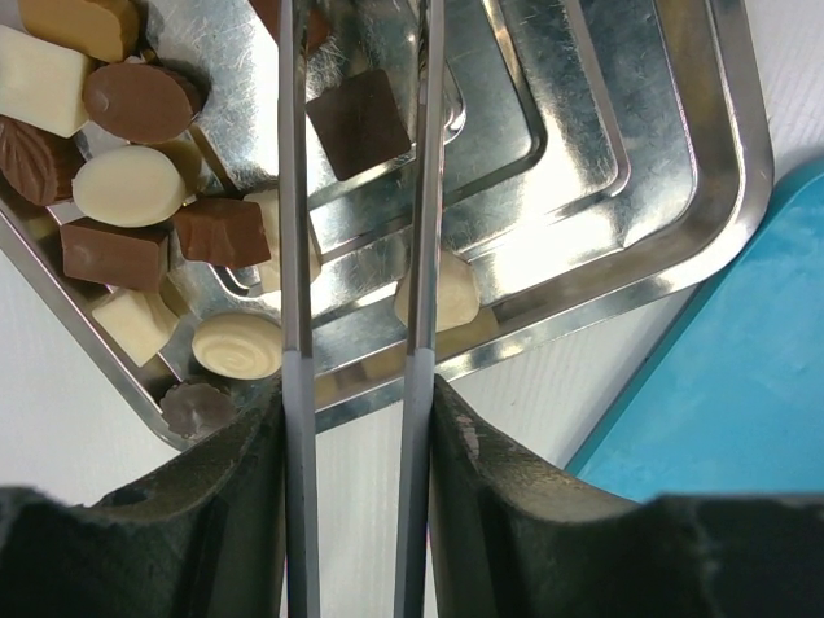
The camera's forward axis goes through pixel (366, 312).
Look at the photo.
Query: I'm trying to figure out where the cream spiral disc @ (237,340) is compared to the tips of the gripper fingers. Can you give me x, y, z in centimeters? The axes follow the camera: x right, y down, z forward.
Result: (-4.9, -0.8, 7.1)
